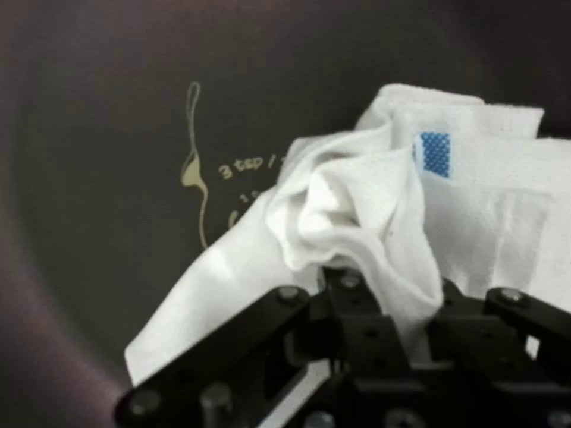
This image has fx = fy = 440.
Prompt: Give the depth of the towel seen at (517, 237) relative to the camera.
Response: Approx. 15.2 centimeters

Prompt: Please tell me the depth of the spot at (392, 226) as seen from the camera.
Response: Approx. 13.4 centimeters

Prompt: How much more distant than the spot at (220, 352) is the spot at (134, 46)?
Response: Approx. 7.5 centimeters

Prompt: Length of the straight line joining the spot at (220, 352) and the towel seen at (517, 237)?
Response: Approx. 11.2 centimeters

Prompt: Does the spot at (386, 208) appear deeper in the image than the spot at (128, 22)?
Response: No

Prompt: What's the 3D distance the spot at (134, 46) to the spot at (392, 226)?
Response: Approx. 12.1 centimeters

Prompt: Which is farther out, the spot at (70, 181) or the spot at (487, 90)?
Response: The spot at (70, 181)

Prompt: How long would a straight line from the spot at (128, 22) to the spot at (386, 208) be?
Response: Approx. 12.1 centimeters

